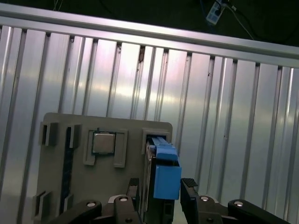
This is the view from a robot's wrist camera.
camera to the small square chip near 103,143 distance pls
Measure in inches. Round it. 11in
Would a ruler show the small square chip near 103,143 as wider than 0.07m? no
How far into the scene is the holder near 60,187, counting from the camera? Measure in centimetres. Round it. 27cm
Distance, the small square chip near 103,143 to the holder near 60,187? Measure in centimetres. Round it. 9cm
